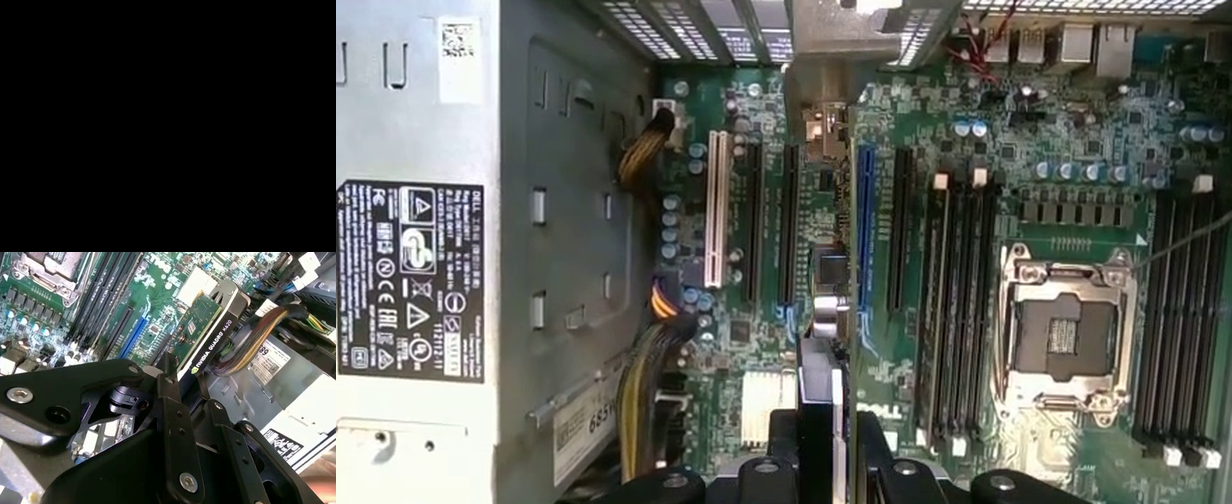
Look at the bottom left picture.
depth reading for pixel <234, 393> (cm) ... 27
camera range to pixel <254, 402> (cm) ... 23
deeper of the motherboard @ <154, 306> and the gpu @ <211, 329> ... motherboard
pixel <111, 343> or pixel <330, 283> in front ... pixel <330, 283>
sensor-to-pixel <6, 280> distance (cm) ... 26
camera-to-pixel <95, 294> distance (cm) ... 27
